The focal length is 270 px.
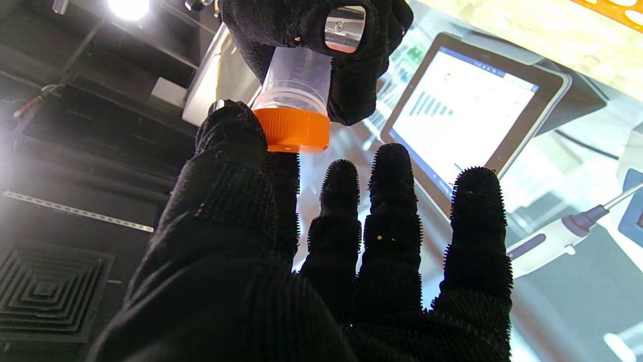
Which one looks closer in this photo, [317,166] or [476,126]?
[476,126]

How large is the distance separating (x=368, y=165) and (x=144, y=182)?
10.359 feet

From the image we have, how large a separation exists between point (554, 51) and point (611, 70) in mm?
102

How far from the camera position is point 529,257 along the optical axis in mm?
518

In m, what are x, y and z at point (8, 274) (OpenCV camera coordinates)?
(-1.810, 0.553, 1.567)

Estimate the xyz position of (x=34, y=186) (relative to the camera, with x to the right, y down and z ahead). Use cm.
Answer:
(-242.3, 5.8, 230.6)

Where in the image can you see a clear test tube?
(297, 75)

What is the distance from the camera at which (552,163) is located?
539 mm

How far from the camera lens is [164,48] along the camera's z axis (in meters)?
4.029

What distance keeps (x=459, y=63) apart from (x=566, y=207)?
18.52 inches

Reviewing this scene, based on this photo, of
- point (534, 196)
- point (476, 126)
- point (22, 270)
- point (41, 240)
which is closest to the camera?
point (534, 196)

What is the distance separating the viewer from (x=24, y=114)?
253.1 cm

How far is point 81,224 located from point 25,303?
0.867 meters

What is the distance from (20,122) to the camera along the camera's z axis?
2.469 m

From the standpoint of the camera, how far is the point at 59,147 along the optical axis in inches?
104.44

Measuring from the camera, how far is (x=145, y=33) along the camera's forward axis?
3964 millimetres

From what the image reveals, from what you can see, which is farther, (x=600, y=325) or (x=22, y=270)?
(x=22, y=270)

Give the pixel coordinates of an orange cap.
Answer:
(292, 130)

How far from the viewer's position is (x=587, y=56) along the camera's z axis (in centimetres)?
38.5
